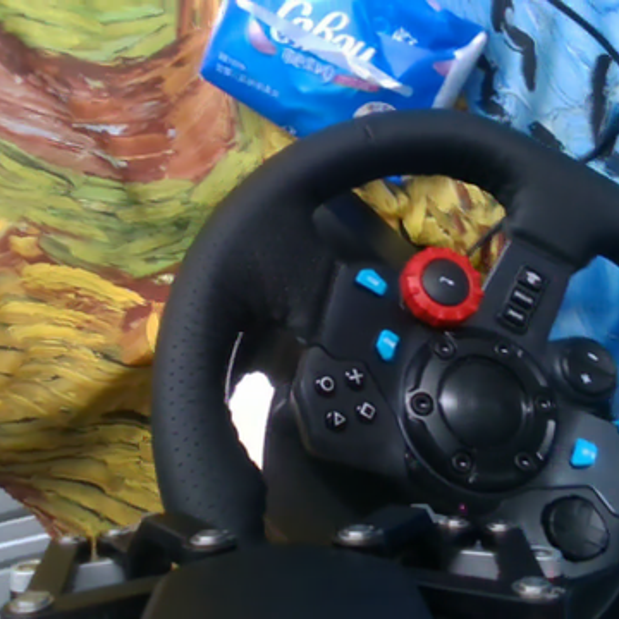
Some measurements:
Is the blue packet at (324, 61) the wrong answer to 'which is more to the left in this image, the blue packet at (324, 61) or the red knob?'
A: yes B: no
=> B
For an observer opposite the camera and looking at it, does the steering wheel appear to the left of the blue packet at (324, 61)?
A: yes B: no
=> A
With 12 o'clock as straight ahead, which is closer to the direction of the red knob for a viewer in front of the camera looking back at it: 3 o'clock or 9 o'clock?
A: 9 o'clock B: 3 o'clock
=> A
